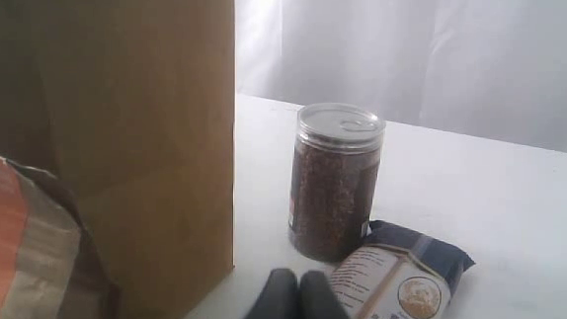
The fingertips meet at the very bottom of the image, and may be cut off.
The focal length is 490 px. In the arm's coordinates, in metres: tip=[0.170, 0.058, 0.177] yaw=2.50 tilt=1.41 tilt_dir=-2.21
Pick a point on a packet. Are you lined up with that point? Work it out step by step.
Packet: at (399, 297)
Going straight down, the gripper lands: below the image
Gap right in the image ≈ 0.078 m
Gap up in the image ≈ 0.173 m
Image right, in the arm's axes = (cos(yaw), sin(yaw)) = (cos(2.50), sin(2.50)) = (-0.801, 0.598)
Image up, in the arm's axes = (-sin(yaw), cos(yaw)) = (-0.598, -0.801)
Move = gap right × image right + gap up × image up = 0.078 × (-0.801, 0.598) + 0.173 × (-0.598, -0.801) = (-0.166, -0.092) m
Target = tip + move = (0.170, 0.058) + (-0.166, -0.092) = (0.004, -0.034) m
Length of the move = √((-0.166)² + (-0.092)²) = 0.190 m
Lined up (within 0.02 m)? 0.190 ≥ 0.02, so no
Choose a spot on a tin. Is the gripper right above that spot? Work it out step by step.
Tin: at (335, 183)
Going straight down, the gripper lands: below the image
Gap right in the image ≈ 0.035 m
Gap up in the image ≈ 0.252 m
Image right, in the arm's axes = (cos(yaw), sin(yaw)) = (cos(2.50), sin(2.50)) = (-0.801, 0.598)
Image up, in the arm's axes = (-sin(yaw), cos(yaw)) = (-0.598, -0.801)
Move = gap right × image right + gap up × image up = 0.035 × (-0.801, 0.598) + 0.252 × (-0.598, -0.801) = (-0.179, -0.181) m
Target = tip + move = (0.170, 0.058) + (-0.179, -0.181) = (-0.009, -0.123) m
Length of the move = √((-0.179)² + (-0.181)²) = 0.255 m
Lined up (within 0.02 m)? 0.255 ≥ 0.02, so no
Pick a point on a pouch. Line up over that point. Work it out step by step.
Pouch: at (34, 306)
Going straight down, the gripper lands: below the image
Gap right in the image ≈ -0.104 m
Gap up in the image ≈ 0.058 m
Image right, in the arm's axes = (cos(yaw), sin(yaw)) = (cos(2.50), sin(2.50)) = (-0.801, 0.598)
Image up, in the arm's axes = (-sin(yaw), cos(yaw)) = (-0.598, -0.801)
Move = gap right × image right + gap up × image up = -0.104 × (-0.801, 0.598) + 0.058 × (-0.598, -0.801) = (0.049, -0.109) m
Target = tip + move = (0.170, 0.058) + (0.049, -0.109) = (0.219, -0.051) m
Length of the move = √(0.049² + (-0.109)²) = 0.120 m
Lined up to begin with (within 0.02 m)? 0.120 ≥ 0.02, so no
